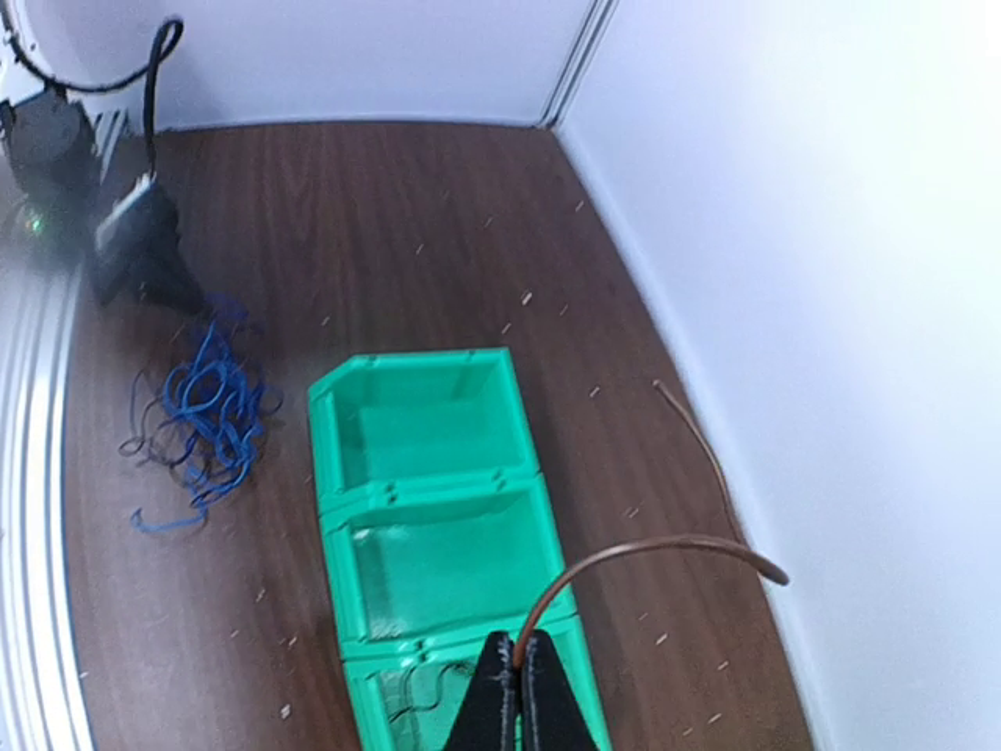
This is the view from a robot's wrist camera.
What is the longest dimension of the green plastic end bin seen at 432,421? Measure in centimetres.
18.4 centimetres
